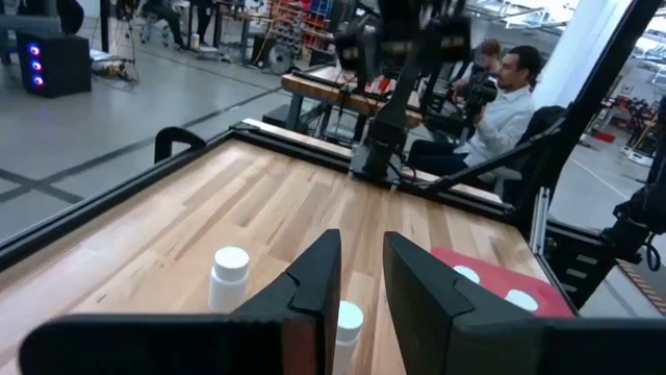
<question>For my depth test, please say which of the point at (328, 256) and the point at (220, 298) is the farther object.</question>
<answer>the point at (220, 298)</answer>
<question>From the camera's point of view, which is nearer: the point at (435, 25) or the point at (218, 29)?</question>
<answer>the point at (435, 25)</answer>
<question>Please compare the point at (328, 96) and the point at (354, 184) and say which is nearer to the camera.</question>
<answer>the point at (354, 184)</answer>
